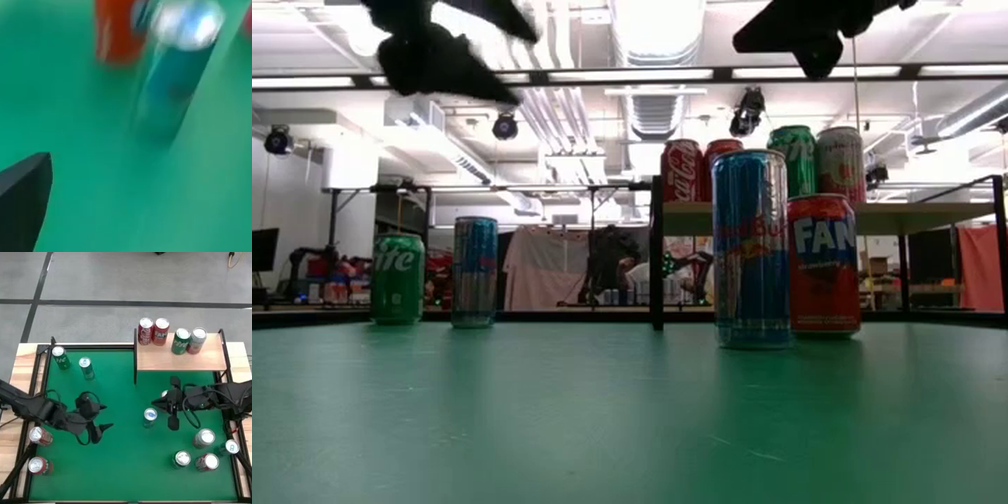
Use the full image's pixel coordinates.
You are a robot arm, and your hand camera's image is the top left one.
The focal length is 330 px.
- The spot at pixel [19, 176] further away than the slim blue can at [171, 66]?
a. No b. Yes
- a
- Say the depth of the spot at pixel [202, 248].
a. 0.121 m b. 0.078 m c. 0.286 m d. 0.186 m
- c
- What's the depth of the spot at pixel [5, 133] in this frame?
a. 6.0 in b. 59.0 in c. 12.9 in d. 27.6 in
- c
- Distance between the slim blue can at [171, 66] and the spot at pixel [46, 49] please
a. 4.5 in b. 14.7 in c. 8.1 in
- c
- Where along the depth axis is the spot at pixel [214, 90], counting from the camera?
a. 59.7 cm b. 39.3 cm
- b
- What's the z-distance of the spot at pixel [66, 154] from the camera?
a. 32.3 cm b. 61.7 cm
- a
